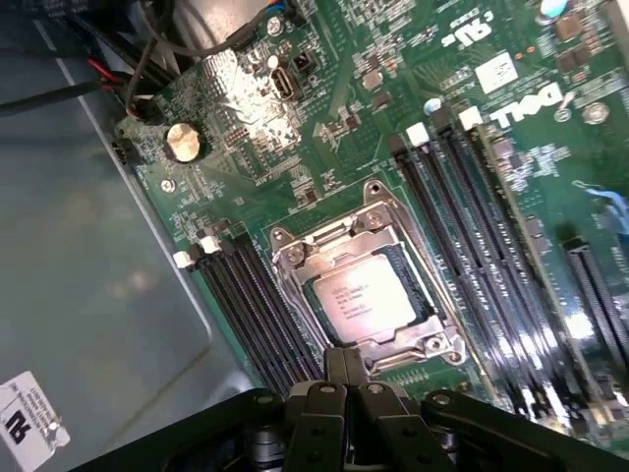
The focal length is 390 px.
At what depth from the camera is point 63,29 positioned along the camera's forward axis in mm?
214

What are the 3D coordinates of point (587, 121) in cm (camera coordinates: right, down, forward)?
(11.1, -4.8, 15.5)

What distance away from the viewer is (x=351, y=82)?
17.7 cm

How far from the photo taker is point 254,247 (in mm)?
213

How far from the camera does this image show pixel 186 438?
83 mm

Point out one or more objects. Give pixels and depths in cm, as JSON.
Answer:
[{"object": "round coin battery", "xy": [184, 141], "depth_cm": 20.3}, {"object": "socket", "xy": [294, 262], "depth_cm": 20.2}, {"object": "cpu", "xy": [366, 295], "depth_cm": 19.4}]

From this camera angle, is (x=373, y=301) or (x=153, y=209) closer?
(x=373, y=301)

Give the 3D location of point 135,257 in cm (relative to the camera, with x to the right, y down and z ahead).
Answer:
(-9.5, 0.9, 20.4)

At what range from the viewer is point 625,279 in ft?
0.546

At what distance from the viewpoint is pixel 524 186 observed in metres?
0.168

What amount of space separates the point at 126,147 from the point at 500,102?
0.190 meters

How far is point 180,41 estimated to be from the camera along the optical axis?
8.31 inches

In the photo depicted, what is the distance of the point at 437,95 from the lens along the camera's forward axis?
6.62 inches

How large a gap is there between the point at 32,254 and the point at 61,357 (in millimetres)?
44

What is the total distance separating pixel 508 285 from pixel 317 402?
0.121 m

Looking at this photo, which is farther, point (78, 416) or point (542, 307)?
point (542, 307)

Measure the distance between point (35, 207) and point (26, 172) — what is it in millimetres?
17

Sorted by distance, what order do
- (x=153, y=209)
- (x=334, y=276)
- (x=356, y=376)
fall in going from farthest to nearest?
1. (x=153, y=209)
2. (x=334, y=276)
3. (x=356, y=376)
